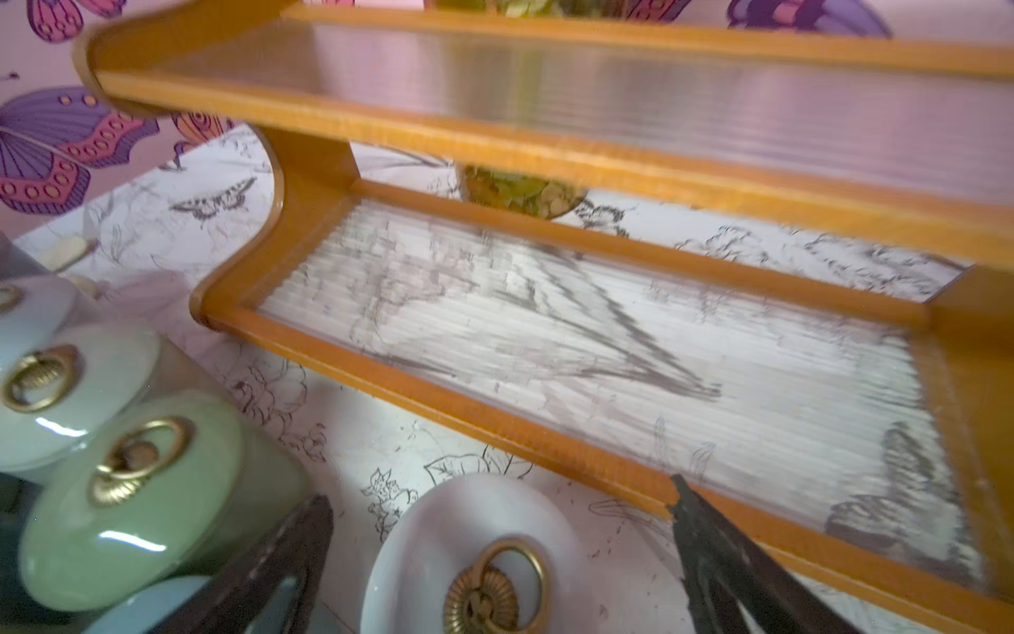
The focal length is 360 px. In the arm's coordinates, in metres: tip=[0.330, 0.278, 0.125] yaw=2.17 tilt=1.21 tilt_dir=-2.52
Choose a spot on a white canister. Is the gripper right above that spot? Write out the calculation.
White canister: pixel (418, 549)
Spot straight below the gripper: (504, 540)
Error right in the image ≈ -0.028 m
Error up in the image ≈ -0.002 m
Image right, in the arm's axes = (cos(yaw), sin(yaw)) = (cos(2.17), sin(2.17)) = (-0.564, 0.826)
Image up, in the arm's axes = (-sin(yaw), cos(yaw)) = (-0.826, -0.564)
Move = error right · image right + error up · image up = -0.028 · (-0.564, 0.826) + (-0.002) · (-0.826, -0.564) = (0.017, -0.022) m
New position = tip + move = (0.330, 0.278) + (0.017, -0.022) = (0.347, 0.256) m
Distance to move = √(0.017² + (-0.022)²) = 0.028 m
Lined up (within 0.02 m)? 0.028 ≥ 0.02, so no
